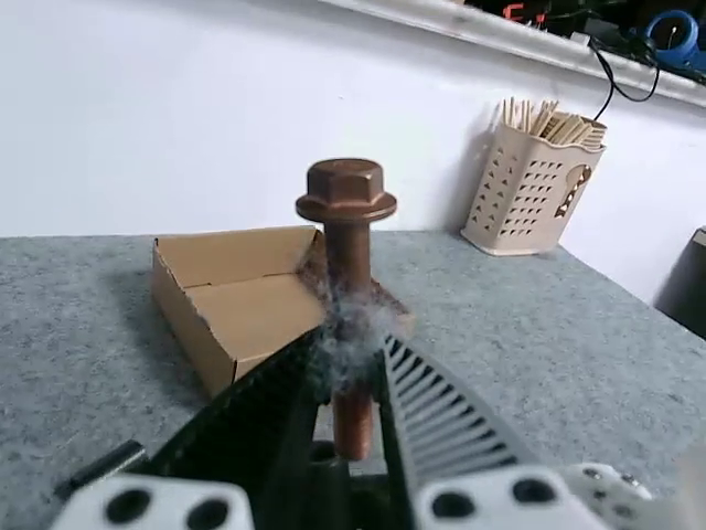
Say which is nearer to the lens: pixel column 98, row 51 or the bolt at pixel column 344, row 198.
The bolt at pixel column 344, row 198 is closer.
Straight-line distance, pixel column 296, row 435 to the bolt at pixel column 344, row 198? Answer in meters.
Around 0.051 meters.
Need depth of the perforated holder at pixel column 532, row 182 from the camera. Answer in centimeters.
Roughly 65.8 centimeters from the viewpoint.
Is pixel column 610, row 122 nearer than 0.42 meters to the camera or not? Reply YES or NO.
NO
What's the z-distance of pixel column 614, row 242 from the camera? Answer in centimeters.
Roughly 101.4 centimeters from the viewpoint.
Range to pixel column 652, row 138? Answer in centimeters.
Pixel column 652, row 138 sits about 88.7 centimeters away.
